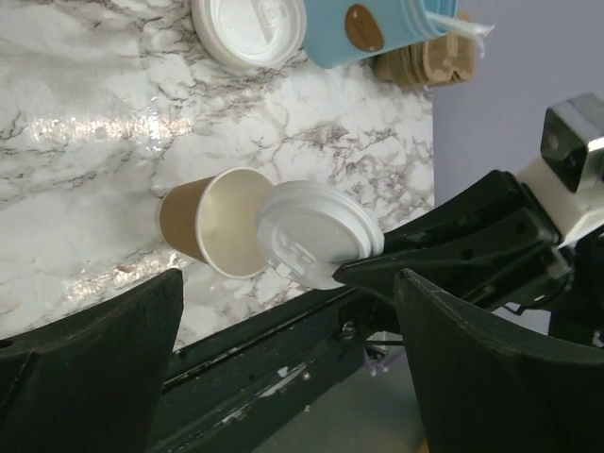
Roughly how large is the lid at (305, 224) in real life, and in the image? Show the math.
Actual size ≈ 6.7 cm
Endpoints: (271, 190), (343, 262)
Apparent size = sqrt((343 - 271)^2 + (262 - 190)^2) = 102 px
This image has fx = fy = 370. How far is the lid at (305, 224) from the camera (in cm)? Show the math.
Distance from the camera = focal length * actual size / apparent size = 370 * 6.7 / 102 = 24.3 cm
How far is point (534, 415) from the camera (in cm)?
6.0
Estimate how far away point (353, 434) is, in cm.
59.1
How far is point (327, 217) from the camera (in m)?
0.227
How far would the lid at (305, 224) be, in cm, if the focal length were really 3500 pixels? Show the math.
Distance from the camera = focal length * actual size / apparent size = 3500 * 6.7 / 102 = 229.9 cm
